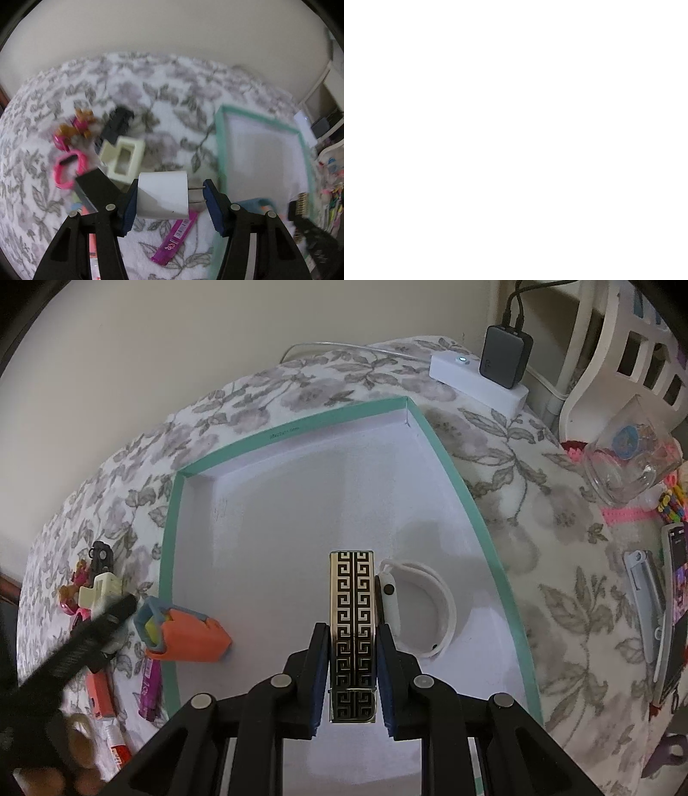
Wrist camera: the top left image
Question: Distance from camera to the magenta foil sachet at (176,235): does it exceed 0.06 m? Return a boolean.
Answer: true

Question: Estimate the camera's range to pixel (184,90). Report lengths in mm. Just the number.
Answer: 237

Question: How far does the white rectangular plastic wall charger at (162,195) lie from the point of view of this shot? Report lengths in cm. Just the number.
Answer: 9.8

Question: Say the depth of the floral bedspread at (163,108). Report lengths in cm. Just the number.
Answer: 21.3

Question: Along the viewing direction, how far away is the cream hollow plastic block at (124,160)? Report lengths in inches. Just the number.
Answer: 5.8

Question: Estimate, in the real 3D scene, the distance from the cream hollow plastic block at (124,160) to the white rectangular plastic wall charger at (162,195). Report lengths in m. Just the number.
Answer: 0.073

